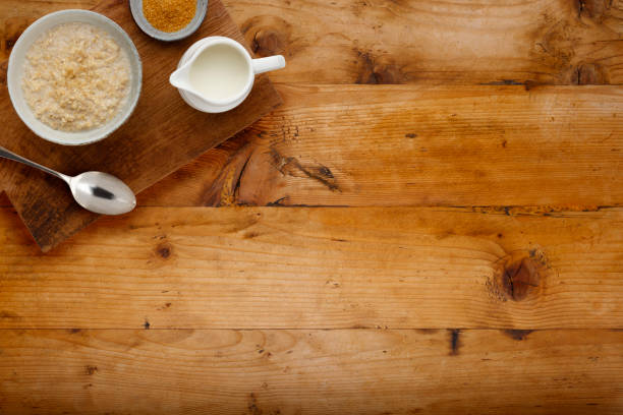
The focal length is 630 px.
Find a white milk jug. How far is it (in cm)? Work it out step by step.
Pixel: (219, 73)
Endpoints: (172, 84), (284, 59)
Span in the image = sqrt((284 - 172)**2 + (84 - 59)**2) = 115 px
Actual span ~ 11.9 cm
Depth = focal length * actual span / span in the image = 630 * 11.9 / 115 = 65.2 cm
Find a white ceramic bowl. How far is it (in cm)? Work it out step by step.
Pixel: (20, 62)
Endpoints: (65, 144), (76, 10)
Span in the image = sqrt((76 - 65)**2 + (144 - 10)**2) = 134 px
Actual span ~ 13.8 cm
Depth = focal length * actual span / span in the image = 630 * 13.8 / 134 = 64.9 cm
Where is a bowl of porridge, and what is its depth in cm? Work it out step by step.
Pixel: (74, 77)
Endpoints: (53, 141), (95, 12)
Span in the image = sqrt((95 - 53)**2 + (141 - 12)**2) = 136 px
Actual span ~ 14.0 cm
Depth = focal length * actual span / span in the image = 630 * 14.0 / 136 = 64.9 cm
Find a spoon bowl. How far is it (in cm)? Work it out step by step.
Pixel: (102, 193)
Endpoints: (69, 182), (135, 204)
Span in the image = sqrt((135 - 69)**2 + (204 - 182)**2) = 70 px
Actual span ~ 7.4 cm
Depth = focal length * actual span / span in the image = 630 * 7.4 / 70 = 66.6 cm
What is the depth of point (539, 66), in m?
0.744
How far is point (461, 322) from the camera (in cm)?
74.9
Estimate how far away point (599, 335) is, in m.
0.756
